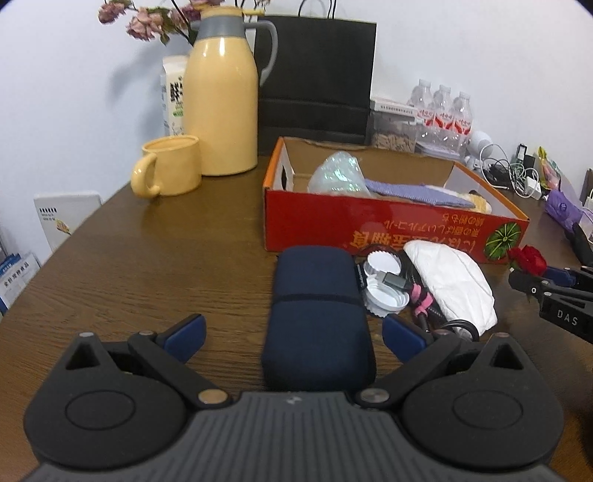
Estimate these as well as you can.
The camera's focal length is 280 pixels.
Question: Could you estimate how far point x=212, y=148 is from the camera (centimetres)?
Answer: ~43.5 cm

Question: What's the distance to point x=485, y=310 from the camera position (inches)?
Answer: ~7.8 in

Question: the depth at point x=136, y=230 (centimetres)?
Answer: ~31.4 cm

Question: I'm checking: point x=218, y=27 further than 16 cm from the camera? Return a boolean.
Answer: true

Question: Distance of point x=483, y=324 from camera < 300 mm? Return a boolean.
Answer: true

